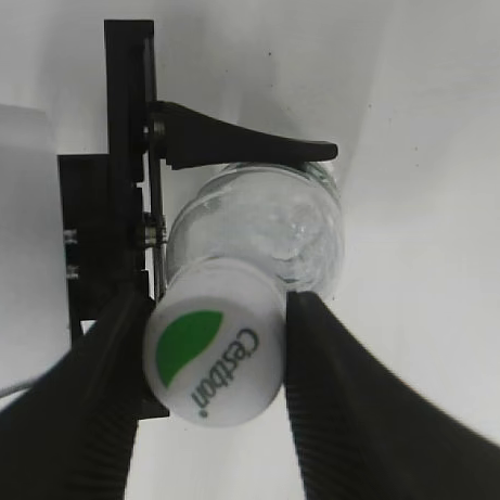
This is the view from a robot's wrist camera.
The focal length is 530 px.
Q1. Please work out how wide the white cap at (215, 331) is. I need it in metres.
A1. 0.030 m.

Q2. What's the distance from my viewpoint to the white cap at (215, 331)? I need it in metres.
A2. 0.111 m.

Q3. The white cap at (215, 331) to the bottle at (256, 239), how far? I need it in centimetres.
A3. 7.8 cm.

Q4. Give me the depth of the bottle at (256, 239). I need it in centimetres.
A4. 18.6 cm.

